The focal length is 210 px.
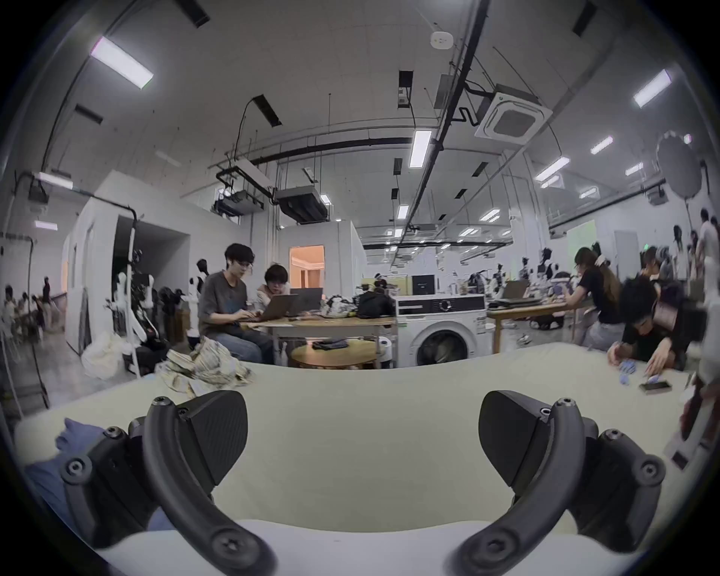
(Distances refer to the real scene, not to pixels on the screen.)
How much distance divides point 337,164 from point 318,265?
3245 millimetres

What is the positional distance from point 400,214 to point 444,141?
287.5 centimetres

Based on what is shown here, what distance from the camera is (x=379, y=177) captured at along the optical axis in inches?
262.68

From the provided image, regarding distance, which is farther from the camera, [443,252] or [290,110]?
[443,252]

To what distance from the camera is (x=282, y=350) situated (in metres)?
1.54

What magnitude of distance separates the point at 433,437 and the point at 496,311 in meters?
1.10

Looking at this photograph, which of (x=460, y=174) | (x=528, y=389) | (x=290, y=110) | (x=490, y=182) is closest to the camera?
(x=528, y=389)

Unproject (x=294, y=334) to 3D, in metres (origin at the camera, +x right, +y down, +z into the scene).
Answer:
(-0.460, 0.318, 1.424)

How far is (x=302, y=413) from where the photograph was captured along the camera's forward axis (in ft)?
1.66

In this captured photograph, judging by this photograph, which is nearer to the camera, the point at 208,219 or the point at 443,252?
the point at 208,219

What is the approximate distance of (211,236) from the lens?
169.25 inches

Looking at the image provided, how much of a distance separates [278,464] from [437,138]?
4606 mm

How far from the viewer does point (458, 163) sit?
5917mm

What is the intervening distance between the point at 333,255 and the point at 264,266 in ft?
6.59

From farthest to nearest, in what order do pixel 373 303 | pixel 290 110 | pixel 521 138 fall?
pixel 290 110 > pixel 521 138 > pixel 373 303

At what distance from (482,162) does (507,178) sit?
1061mm

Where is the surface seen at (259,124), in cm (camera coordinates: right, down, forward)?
(-243.7, -398.3, 380.4)

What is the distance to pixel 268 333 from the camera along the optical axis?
59.66 inches

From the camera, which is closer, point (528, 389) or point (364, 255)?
point (528, 389)

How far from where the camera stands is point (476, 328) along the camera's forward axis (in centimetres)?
120.0

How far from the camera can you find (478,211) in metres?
7.17

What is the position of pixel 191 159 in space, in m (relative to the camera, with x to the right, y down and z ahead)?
(-5.036, -3.858, 4.293)

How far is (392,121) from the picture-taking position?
396.5 centimetres
